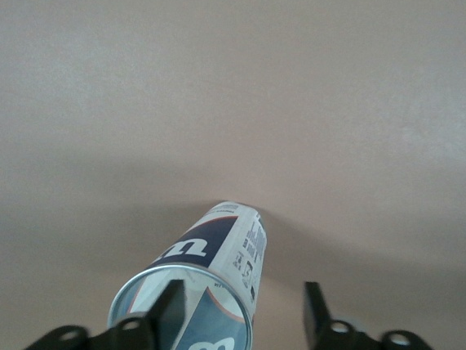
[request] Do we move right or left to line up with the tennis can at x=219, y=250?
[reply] left
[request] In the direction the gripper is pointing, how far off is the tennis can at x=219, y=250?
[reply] 2.4cm
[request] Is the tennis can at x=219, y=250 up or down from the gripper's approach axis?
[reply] up
